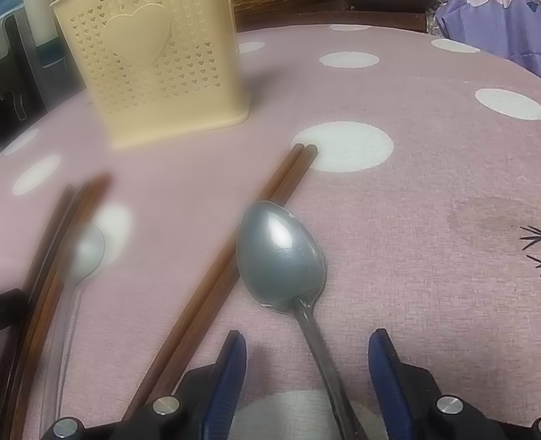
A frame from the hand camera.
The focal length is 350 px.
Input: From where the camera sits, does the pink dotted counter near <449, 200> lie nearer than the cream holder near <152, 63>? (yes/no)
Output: yes
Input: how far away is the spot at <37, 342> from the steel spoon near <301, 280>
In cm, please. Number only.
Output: 14.9
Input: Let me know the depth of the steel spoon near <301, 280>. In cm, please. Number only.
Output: 14.3
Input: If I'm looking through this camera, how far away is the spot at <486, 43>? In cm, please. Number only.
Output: 54.4
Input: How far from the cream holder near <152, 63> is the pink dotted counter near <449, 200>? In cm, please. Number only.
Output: 23.6
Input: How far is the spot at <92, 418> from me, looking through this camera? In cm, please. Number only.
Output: 12.2
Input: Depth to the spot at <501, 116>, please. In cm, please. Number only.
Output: 24.2
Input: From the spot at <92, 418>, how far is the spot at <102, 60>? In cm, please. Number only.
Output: 25.4
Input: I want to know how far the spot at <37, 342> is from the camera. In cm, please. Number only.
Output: 15.3
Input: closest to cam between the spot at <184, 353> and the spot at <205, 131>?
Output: spot at <184, 353>
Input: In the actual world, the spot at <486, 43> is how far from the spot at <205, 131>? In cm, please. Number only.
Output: 61.2
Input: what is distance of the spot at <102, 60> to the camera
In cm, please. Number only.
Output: 24.3
